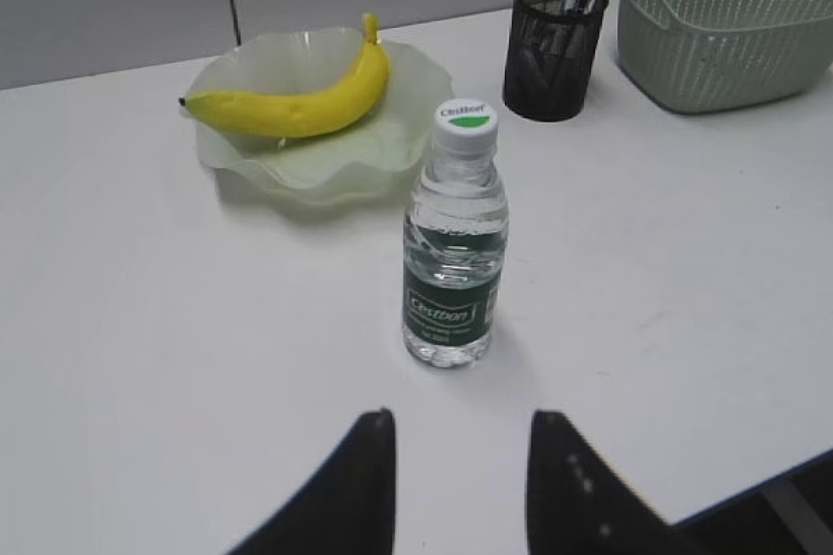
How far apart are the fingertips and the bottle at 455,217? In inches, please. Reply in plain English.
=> Measured from the fingertips, the bottle at 455,217 is 9.4 inches away.
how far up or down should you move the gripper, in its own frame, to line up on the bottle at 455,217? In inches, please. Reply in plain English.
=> The TCP, moving up or down in the end effector's frame to center on the bottle at 455,217, needs to go 0.9 inches down.
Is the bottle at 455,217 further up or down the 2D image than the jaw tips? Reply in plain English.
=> In the 2D image, the bottle at 455,217 appears further up.
